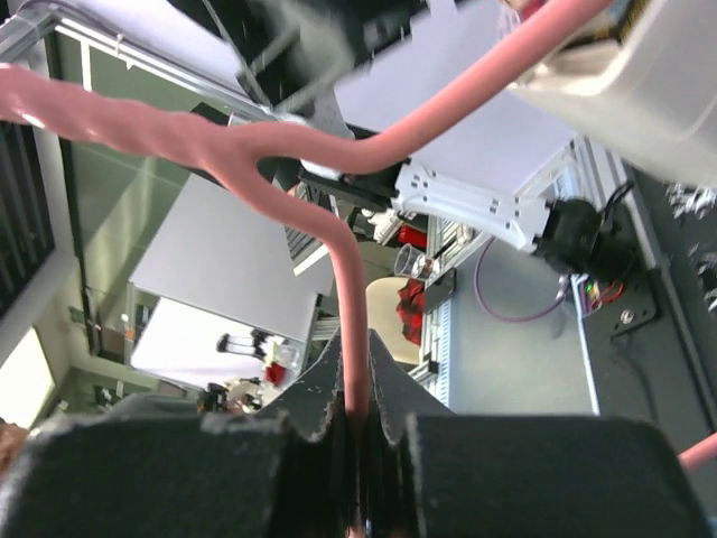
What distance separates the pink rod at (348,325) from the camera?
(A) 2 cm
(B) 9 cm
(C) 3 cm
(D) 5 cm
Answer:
(B)
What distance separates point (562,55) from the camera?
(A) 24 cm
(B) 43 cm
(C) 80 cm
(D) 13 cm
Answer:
(B)
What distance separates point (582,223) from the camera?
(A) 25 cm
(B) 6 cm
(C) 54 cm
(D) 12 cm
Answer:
(C)
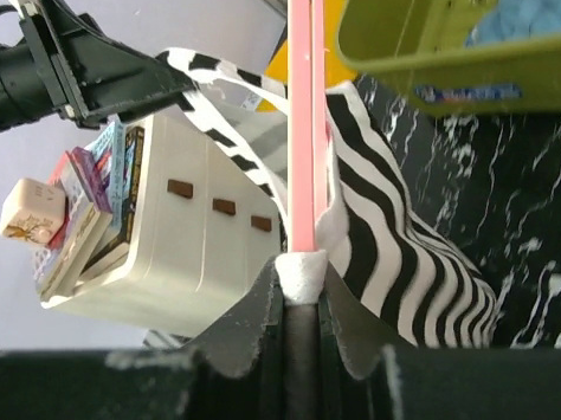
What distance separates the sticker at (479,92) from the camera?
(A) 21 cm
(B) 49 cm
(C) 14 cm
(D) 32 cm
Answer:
(B)
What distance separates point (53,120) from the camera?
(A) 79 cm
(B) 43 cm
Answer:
(A)
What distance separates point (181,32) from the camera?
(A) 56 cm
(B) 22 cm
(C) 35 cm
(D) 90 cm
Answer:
(D)
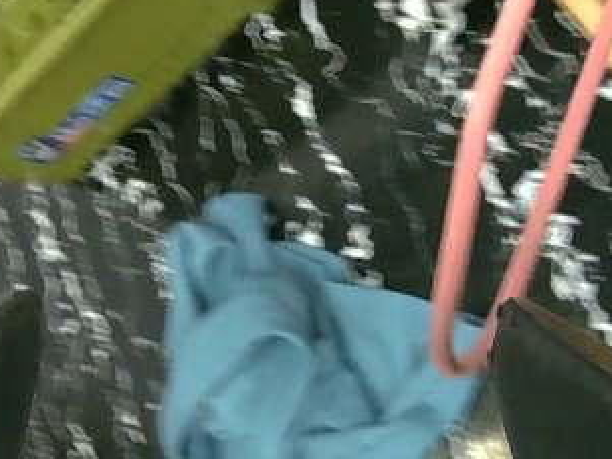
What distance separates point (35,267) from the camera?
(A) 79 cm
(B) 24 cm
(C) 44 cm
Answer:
(A)
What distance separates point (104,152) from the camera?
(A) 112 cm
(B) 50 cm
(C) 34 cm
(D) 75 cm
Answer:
(D)
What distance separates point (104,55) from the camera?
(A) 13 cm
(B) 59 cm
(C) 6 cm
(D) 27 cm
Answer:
(B)
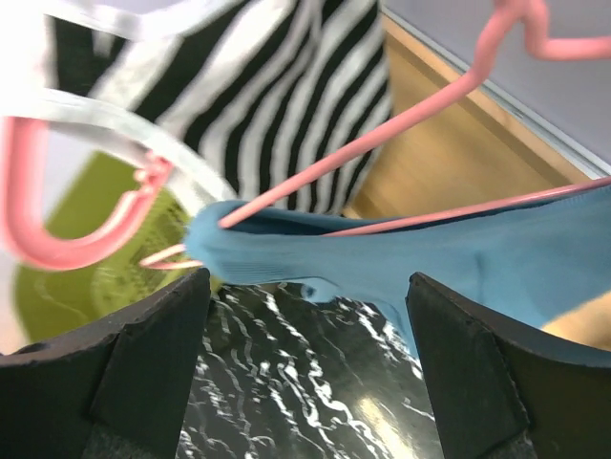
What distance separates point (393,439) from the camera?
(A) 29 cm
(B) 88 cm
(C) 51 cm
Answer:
(C)
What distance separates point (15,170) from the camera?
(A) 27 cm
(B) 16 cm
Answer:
(B)
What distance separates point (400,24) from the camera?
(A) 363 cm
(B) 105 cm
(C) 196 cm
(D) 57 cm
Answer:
(D)
